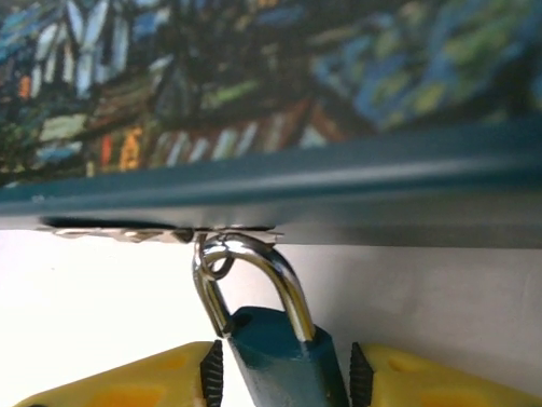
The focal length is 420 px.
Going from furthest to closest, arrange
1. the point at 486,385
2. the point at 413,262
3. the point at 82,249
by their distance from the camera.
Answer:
the point at 82,249
the point at 413,262
the point at 486,385

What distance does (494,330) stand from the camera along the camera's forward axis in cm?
8.2

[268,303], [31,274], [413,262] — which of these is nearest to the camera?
[413,262]

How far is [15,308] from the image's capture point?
0.199 meters

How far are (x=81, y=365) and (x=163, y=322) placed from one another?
5.0 cm

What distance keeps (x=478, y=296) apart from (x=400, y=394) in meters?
0.029

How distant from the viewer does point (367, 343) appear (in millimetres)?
89

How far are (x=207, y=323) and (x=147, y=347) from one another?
0.095 feet

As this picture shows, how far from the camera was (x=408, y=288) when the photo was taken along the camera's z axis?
3.64 inches

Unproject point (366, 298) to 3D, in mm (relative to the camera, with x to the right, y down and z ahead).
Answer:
(22, 22, 98)

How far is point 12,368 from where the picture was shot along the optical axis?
0.630ft

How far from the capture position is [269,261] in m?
0.076

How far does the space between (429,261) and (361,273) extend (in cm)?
1.6

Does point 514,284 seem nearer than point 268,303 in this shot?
Yes

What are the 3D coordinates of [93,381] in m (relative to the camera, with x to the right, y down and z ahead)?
(-0.031, 0.031, 0.072)

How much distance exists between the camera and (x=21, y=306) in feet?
0.644

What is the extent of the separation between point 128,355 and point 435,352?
0.341 ft

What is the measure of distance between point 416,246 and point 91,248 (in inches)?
5.08

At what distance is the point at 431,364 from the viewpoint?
0.078m

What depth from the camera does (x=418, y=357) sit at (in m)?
0.080

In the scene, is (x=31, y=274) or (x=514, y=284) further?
(x=31, y=274)

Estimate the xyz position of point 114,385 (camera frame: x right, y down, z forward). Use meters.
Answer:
(-0.026, 0.031, 0.071)

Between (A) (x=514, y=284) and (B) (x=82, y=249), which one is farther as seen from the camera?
(B) (x=82, y=249)
